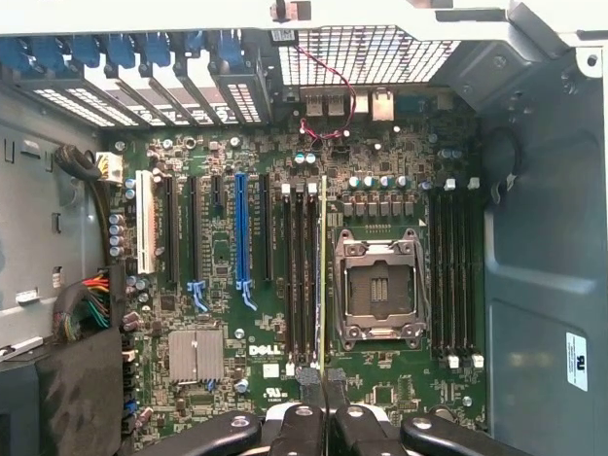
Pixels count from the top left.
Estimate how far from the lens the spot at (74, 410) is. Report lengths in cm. 24.2
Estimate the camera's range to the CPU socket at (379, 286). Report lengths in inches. 12.9
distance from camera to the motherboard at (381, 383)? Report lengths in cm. 32.8
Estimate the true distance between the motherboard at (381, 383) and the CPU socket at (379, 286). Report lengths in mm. 85
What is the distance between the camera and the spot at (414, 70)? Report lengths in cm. 27.2
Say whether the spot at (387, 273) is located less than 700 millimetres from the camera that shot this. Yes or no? Yes
